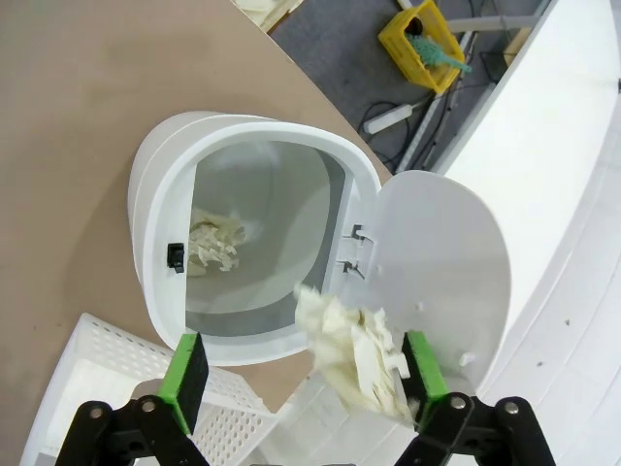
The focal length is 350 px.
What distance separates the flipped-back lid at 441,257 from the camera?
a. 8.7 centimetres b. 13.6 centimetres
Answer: b.
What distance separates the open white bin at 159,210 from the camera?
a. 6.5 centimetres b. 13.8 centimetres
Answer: b.
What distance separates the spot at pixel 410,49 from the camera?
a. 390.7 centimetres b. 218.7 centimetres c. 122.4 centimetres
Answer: c.
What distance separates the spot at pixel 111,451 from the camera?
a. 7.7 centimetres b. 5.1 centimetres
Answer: a.
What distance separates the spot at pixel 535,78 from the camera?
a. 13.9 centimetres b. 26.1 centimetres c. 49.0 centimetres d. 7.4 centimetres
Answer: c.
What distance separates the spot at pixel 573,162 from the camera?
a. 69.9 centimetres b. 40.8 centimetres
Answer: a.
